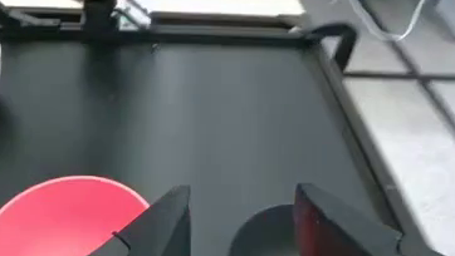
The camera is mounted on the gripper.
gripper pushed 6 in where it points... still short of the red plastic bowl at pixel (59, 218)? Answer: yes
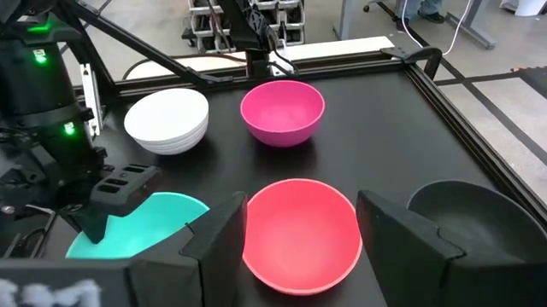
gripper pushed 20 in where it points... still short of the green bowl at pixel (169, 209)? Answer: no
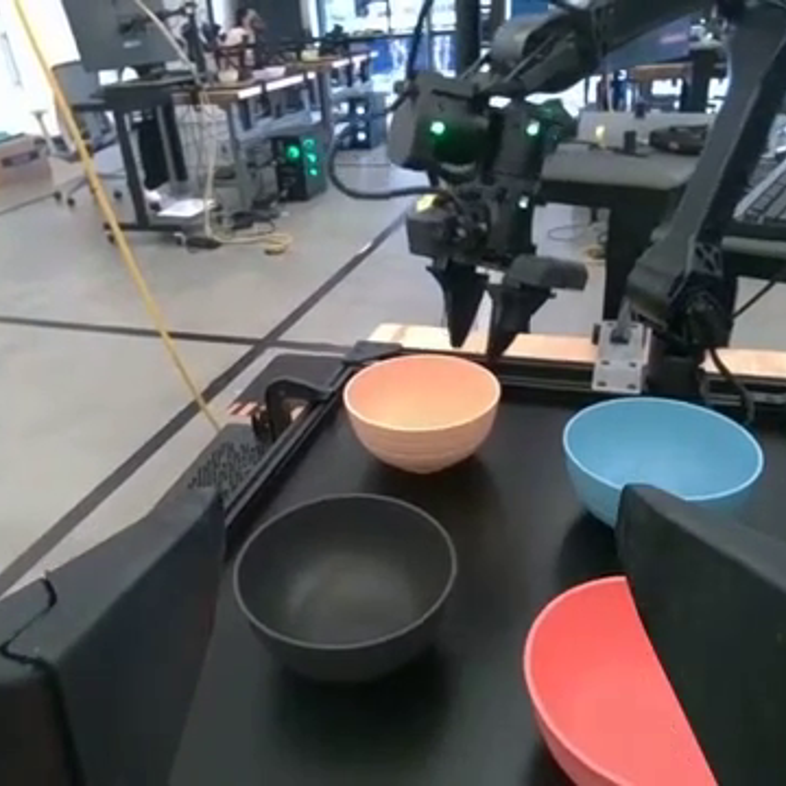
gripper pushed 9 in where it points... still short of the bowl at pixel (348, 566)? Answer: yes
